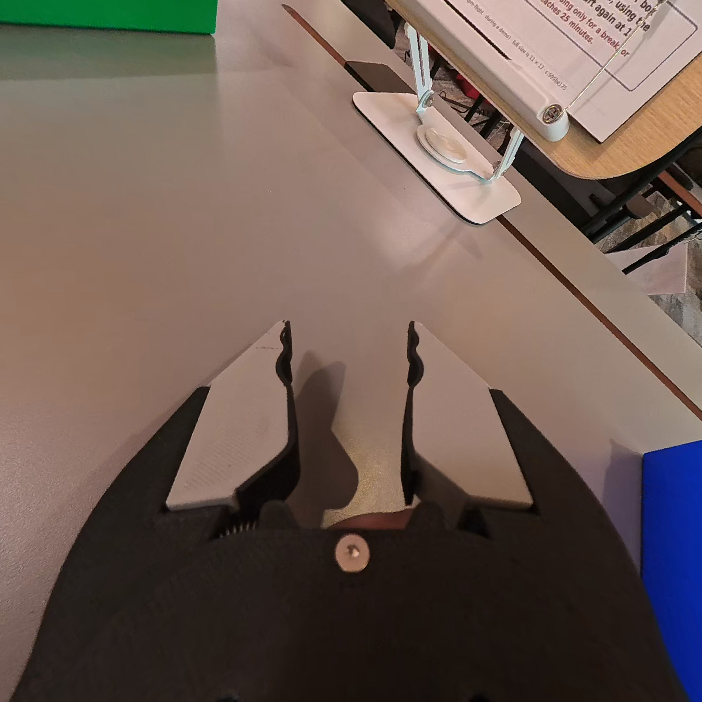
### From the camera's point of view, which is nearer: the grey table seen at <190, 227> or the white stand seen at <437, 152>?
The grey table

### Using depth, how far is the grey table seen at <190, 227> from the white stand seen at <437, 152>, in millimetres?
Around 318 mm

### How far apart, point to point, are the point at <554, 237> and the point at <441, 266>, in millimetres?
Around 249 mm

